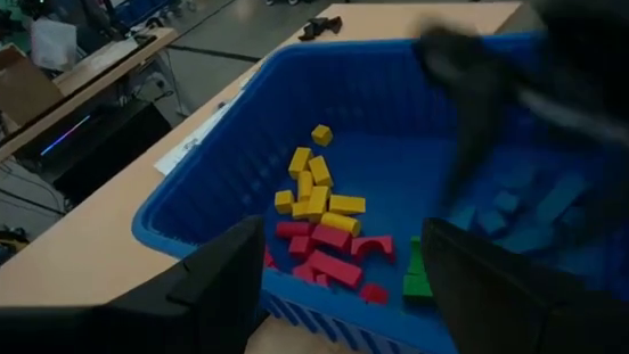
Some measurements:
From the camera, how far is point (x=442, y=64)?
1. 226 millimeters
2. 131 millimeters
1. 226 millimeters
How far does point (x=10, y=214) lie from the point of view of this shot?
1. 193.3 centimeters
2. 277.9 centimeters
2. 277.9 centimeters
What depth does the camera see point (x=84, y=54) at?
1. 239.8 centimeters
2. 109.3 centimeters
1. 239.8 centimeters
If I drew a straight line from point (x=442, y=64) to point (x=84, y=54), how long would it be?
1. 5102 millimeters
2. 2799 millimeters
2. 2799 millimeters
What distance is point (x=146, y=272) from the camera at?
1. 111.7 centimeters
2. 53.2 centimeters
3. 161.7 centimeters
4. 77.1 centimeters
4. 77.1 centimeters
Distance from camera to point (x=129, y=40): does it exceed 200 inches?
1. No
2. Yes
1. No
